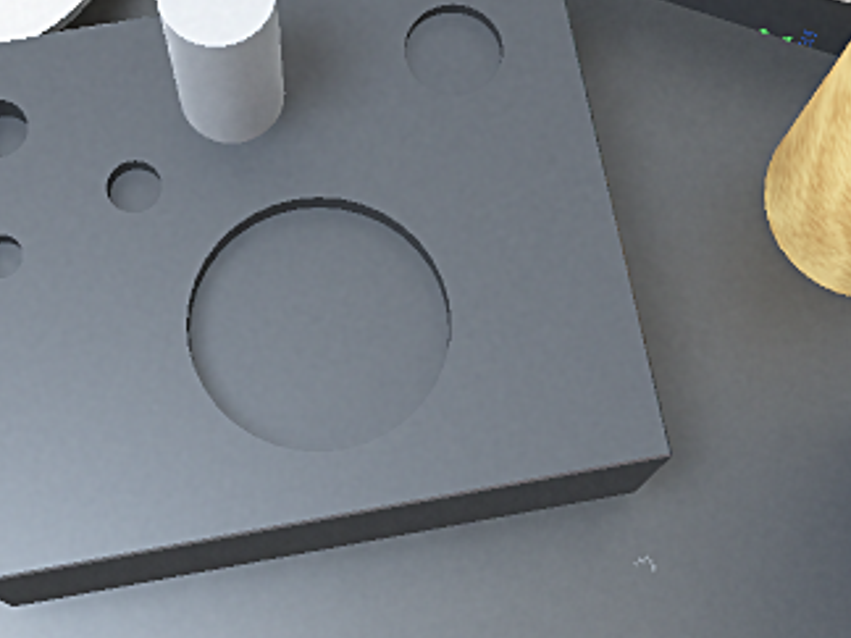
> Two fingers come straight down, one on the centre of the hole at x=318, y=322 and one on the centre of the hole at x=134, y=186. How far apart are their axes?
about 4 centimetres
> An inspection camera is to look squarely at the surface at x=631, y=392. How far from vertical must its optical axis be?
about 0 degrees
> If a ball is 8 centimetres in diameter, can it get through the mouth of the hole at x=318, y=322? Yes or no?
no
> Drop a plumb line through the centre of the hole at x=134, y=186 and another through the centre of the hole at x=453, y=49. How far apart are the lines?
about 7 centimetres
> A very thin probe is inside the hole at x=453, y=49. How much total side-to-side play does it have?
about 2 centimetres
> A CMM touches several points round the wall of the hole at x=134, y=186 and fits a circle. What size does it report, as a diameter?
about 1 centimetre
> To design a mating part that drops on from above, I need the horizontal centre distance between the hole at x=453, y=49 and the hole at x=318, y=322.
about 6 centimetres
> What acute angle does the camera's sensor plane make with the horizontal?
about 16 degrees
